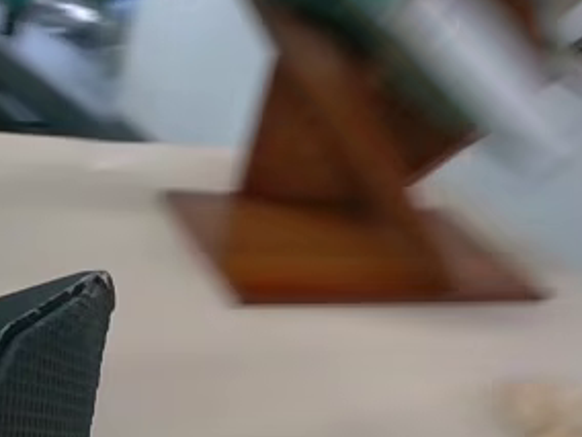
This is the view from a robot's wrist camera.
The distance between the lens and the surface at (564, 388) is 45.0 centimetres.
A string stretched from the surface at (35, 411) to the surface at (52, 286) would measure 1.9 centimetres.
The surface at (52, 286) appears at a camera distance of 9.3 centimetres.
From the lens, the surface at (531, 423) is about 41.8 centimetres away.
Of the pair the surface at (476, 136) and the surface at (273, 113), the one farther out is the surface at (273, 113).
Looking at the surface at (169, 230) and the surface at (35, 411), the one further back is the surface at (169, 230).
The 3D distance between the surface at (169, 230) and the surface at (476, 136) comes to 21.6 centimetres.
